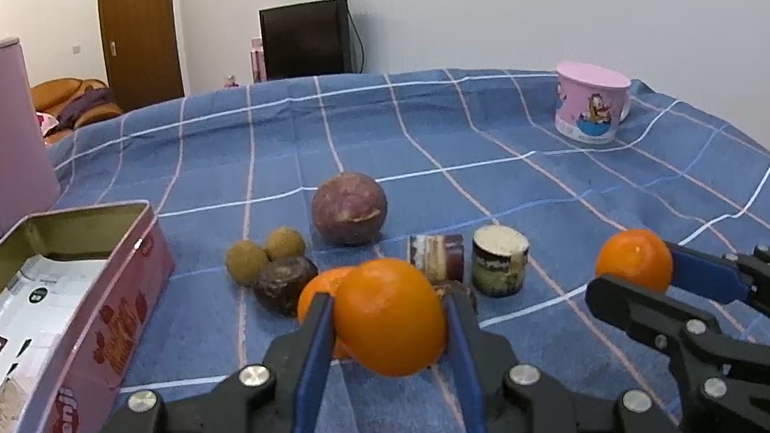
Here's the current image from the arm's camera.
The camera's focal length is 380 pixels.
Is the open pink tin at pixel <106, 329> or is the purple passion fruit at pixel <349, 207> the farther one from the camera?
The purple passion fruit
